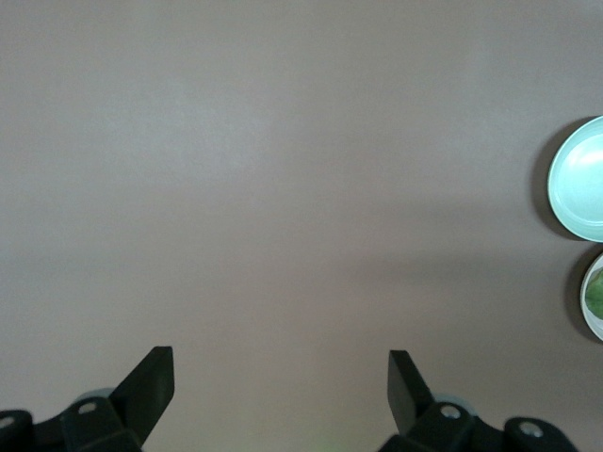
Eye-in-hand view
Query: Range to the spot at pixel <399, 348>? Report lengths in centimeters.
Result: Around 63.9 centimeters
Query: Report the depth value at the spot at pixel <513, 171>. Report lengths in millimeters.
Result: Around 582 millimeters
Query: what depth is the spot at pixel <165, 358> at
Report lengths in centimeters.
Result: Around 14.2 centimeters
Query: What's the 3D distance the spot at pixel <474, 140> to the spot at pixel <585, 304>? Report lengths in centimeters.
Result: Around 32.9 centimeters
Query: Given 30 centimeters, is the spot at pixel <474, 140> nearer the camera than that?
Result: Nope
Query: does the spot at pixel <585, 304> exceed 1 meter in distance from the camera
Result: Nope
